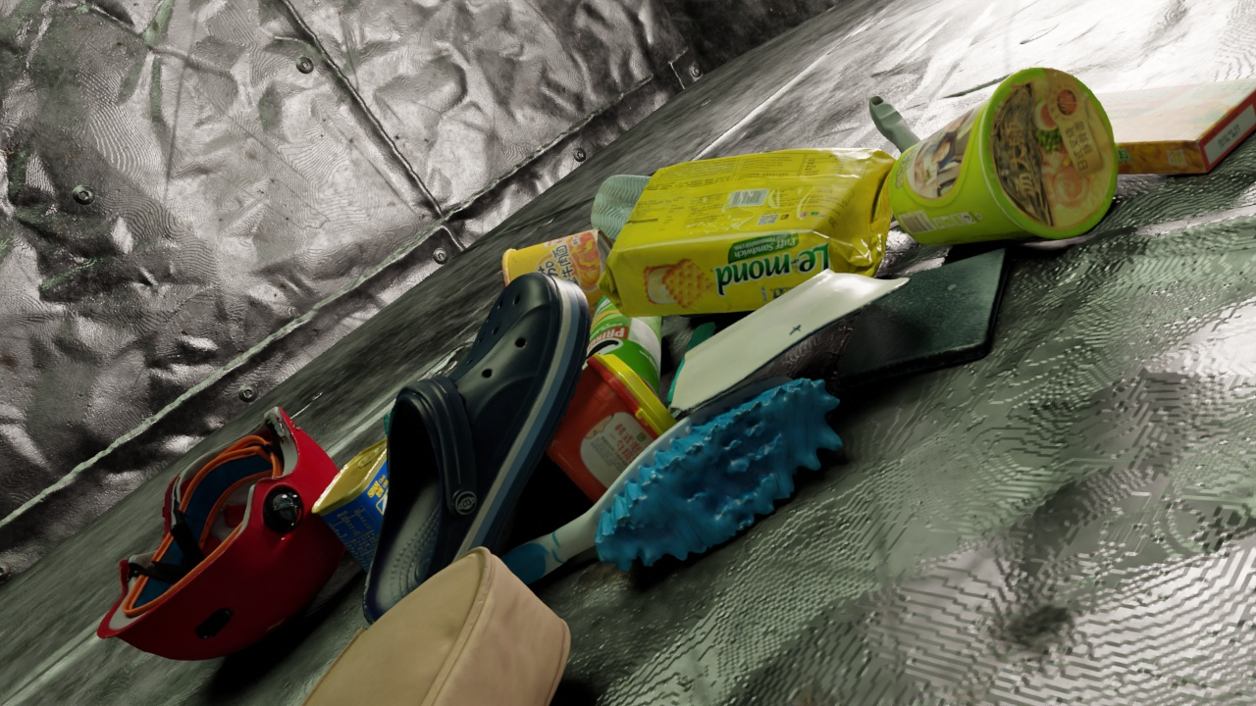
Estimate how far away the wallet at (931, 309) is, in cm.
58.8
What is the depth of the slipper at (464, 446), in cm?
58.0
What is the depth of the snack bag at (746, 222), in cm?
75.0
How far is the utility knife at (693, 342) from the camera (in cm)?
75.5
